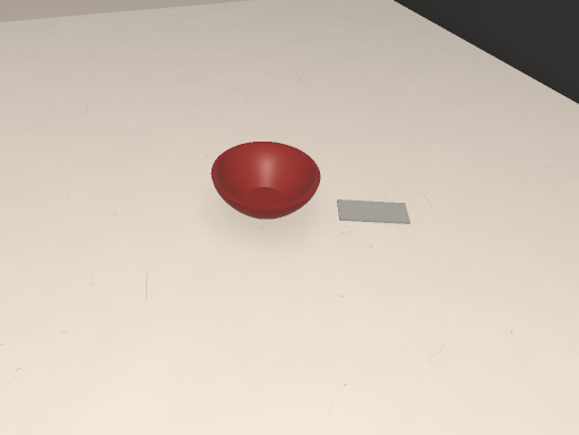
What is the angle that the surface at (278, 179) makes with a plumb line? 45 degrees
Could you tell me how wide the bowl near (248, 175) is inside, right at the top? 10.8 cm
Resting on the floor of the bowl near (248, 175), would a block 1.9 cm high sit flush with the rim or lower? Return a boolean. true
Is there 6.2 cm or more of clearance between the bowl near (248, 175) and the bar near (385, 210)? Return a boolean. false
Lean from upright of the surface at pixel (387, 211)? 90 degrees
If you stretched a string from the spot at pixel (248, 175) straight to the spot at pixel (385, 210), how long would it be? 16.3 cm
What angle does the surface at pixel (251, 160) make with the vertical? 33 degrees
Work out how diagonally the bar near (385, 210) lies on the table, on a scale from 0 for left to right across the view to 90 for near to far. 0 degrees
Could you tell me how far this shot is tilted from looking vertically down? 47 degrees
